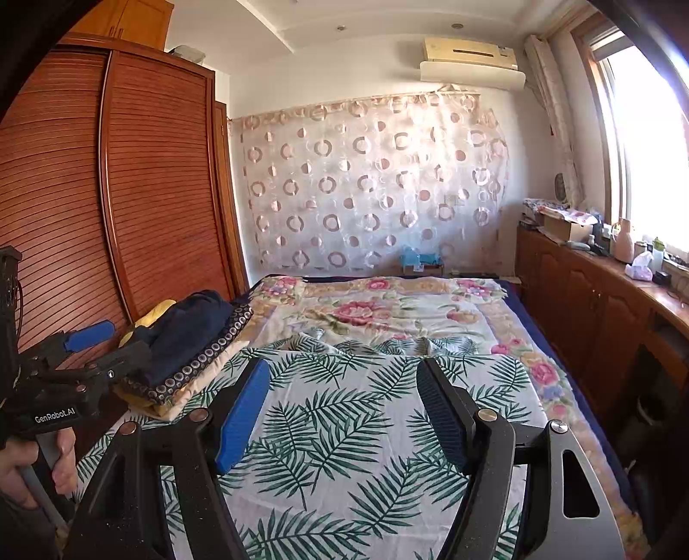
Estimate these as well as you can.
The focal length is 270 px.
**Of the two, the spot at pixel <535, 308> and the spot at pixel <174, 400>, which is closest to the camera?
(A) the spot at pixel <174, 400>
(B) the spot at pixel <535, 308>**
A

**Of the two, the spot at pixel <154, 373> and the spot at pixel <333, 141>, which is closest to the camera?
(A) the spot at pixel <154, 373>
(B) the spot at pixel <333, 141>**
A

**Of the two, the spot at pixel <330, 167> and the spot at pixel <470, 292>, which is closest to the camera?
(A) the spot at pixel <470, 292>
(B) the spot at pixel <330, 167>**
A

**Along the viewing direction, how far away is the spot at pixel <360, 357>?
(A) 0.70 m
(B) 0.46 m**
B

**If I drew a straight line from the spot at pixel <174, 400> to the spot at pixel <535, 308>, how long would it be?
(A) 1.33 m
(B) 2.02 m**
B

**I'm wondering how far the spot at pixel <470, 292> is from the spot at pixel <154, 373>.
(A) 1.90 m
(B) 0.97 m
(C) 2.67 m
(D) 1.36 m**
D

